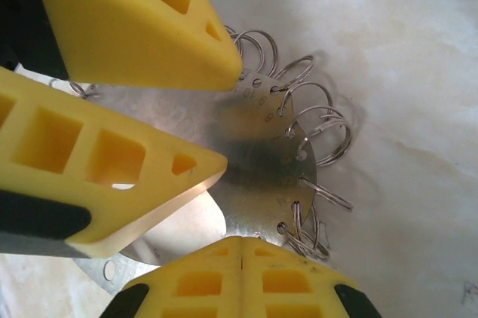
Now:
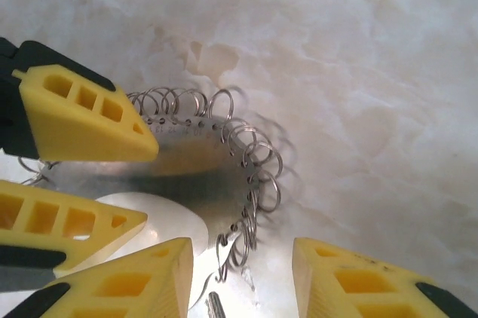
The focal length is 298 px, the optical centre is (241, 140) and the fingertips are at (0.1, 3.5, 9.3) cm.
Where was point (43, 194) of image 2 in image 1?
[54, 96]
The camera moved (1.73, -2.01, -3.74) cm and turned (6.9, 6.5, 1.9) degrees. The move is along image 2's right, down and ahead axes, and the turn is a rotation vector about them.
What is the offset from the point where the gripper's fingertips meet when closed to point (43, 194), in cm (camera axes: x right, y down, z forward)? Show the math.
In image 1: (54, 96)
Lens distortion: small
Without the rotation = (54, 96) rotated by (-6.9, -6.5, -1.9) degrees = (4, 137)
Disparity in y = 137 - 194 = -57 px
Pixels from centre = 137 - 140 = -3 px
Depth = (focal length × move down - pixels from centre × move ahead) / disparity = (298 × (-2.01) - (-3) × (-3.74)) / (-57) = (-598.98 - 11.22) / (-57) = -610.2 / (-57) = 10.7 cm
Right of the camera = (x - centre x) × depth / focal length = (43 - 241) × 10.7 / 298 = -7.1 cm
Down from the camera = (y - centre y) × depth / focal length = (194 - 140) × 10.7 / 298 = 1.9 cm
Offset = (right, down, depth) - fingertips = (-7.1, 1.9, 10.7) - (0.1, 3.5, 9.3) = (-7.2, -1.6, 1.4) cm
Between the fingers? no
